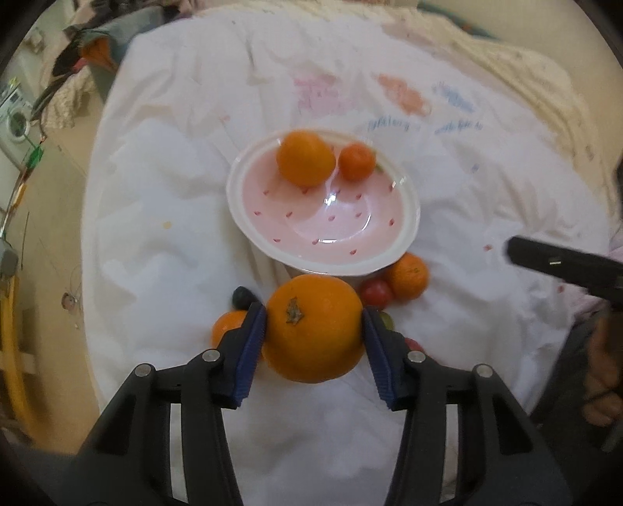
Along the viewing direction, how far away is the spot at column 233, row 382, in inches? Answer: Looks like 2.7 in.
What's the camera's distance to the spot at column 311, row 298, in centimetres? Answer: Depth: 11.3 cm.
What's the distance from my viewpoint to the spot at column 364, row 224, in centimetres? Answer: Approximately 24.9 cm.
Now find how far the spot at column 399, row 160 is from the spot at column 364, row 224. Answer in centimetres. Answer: Straight line: 11.6 cm.
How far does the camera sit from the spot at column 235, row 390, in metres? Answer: 0.066 m or so.
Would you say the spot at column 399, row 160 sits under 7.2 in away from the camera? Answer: No.
